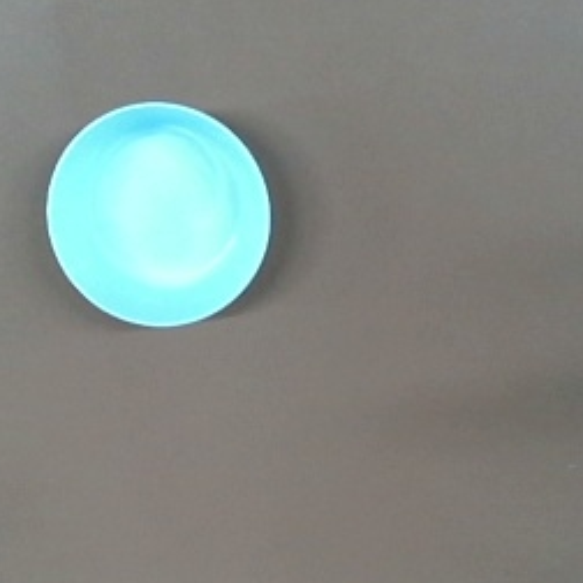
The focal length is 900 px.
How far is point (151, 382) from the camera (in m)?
0.56
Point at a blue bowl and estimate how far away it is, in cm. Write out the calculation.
Pixel: (160, 204)
Opposite edges: (158, 102), (158, 325)
Size in the image = 325 − 102 = 223 px
True size ≈ 12.1 cm
Distance from the camera = focal length × true size ÷ size in the image = 900 × 12.1 ÷ 223 = 48.8 cm
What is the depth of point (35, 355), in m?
0.55
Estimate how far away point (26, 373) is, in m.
0.55
